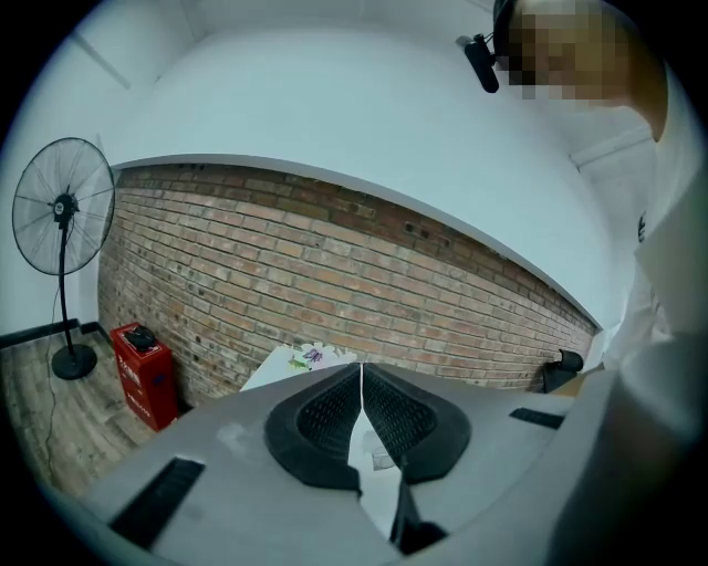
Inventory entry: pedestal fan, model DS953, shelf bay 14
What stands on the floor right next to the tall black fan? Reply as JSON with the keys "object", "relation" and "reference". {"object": "red box", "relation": "next to", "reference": "black fan"}
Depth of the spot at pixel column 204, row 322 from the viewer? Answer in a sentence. Seen from the camera, the spot at pixel column 204, row 322 lies at a depth of 23.7 inches.
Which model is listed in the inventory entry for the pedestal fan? DS953
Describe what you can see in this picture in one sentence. A fisheye view past a gripper with black textured fingers shows a room with a brick and white wall, a standing fan and a red box on a wood-look floor, and a person with a blurred face at the upper right.
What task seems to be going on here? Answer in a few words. Unclear; possibly handling a gripper
